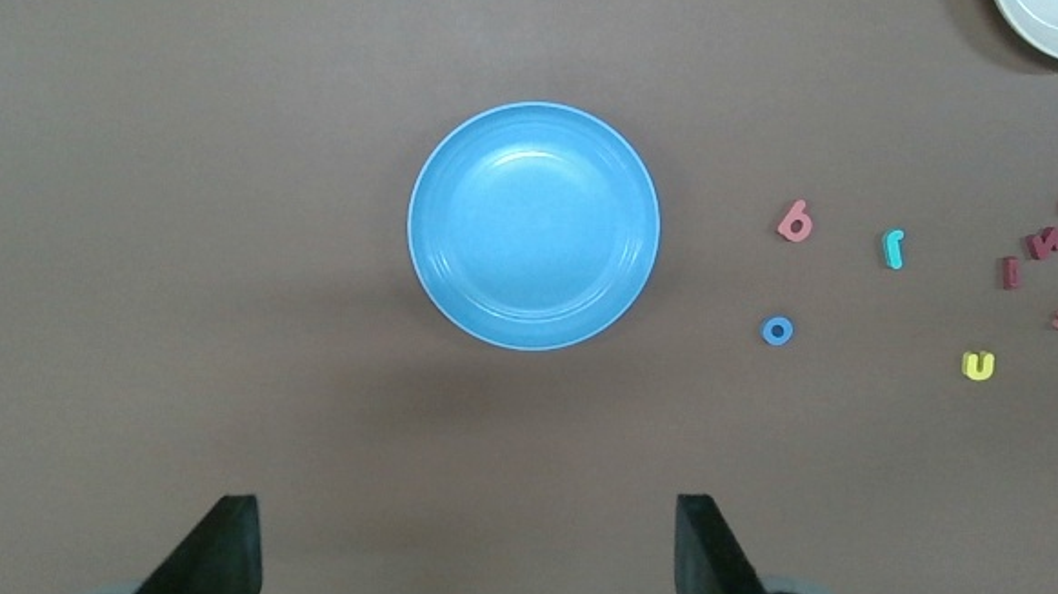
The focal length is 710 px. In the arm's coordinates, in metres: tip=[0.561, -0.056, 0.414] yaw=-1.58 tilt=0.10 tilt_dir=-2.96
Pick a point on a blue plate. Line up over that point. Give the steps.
Blue plate: pixel (535, 204)
Going straight down, the gripper lands at: (492, 228)
Error right in the picture ≈ 0.035 m
Error up in the picture ≈ 0.019 m
Picture right, in the arm's axes = (cos(yaw), sin(yaw)) = (cos(-1.58), sin(-1.58)) = (-0.009, -1.000)
Picture up, in the arm's axes = (-sin(yaw), cos(yaw)) = (1.000, -0.009)
Move = error right × picture right + error up × picture up = 0.035 × (-0.009, -1.000) + 0.019 × (1.000, -0.009) = (0.019, -0.035) m
Goal = tip + move = (0.561, -0.056) + (0.019, -0.035) = (0.580, -0.091) m
Length of the move = √(0.019² + (-0.035)²) = 0.040 m
Lined up before moving (within 0.02 m)? 0.040 ≥ 0.02, so no
